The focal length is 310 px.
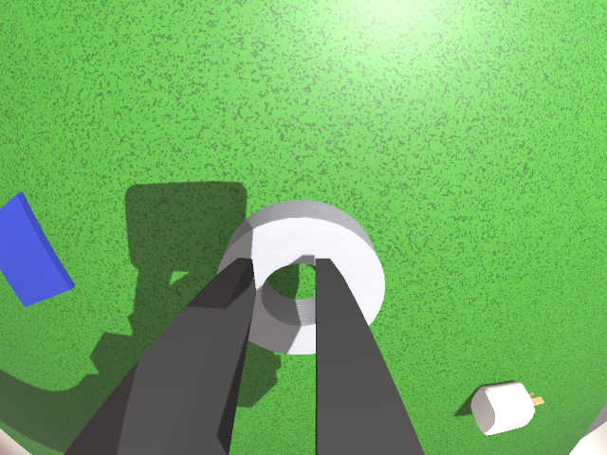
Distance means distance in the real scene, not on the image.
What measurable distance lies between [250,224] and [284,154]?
1.18 inches

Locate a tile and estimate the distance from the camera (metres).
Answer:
[28, 255], 0.132 metres

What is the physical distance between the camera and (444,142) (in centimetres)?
11.7

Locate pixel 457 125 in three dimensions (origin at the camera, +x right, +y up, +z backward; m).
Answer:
(0.064, 0.042, -0.114)

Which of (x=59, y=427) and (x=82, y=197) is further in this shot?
(x=59, y=427)

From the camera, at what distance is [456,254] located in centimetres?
13.9

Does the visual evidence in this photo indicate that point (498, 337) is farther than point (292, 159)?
Yes

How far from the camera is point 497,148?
11.8 centimetres

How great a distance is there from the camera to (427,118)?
0.113m

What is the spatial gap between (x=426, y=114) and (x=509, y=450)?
42.5 centimetres

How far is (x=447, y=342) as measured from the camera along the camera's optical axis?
6.50 inches

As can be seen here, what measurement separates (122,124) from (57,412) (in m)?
0.323

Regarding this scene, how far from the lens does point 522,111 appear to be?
0.361 feet

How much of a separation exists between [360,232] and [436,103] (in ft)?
0.199

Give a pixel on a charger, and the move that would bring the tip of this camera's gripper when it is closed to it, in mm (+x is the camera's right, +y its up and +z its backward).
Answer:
(503, 407), offset (146, -109, -55)

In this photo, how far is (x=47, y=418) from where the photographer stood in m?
0.230

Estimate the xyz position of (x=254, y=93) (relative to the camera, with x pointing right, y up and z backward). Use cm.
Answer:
(-1.8, 5.0, -10.9)

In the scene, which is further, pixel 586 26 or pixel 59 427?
pixel 59 427

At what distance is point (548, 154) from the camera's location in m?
0.118
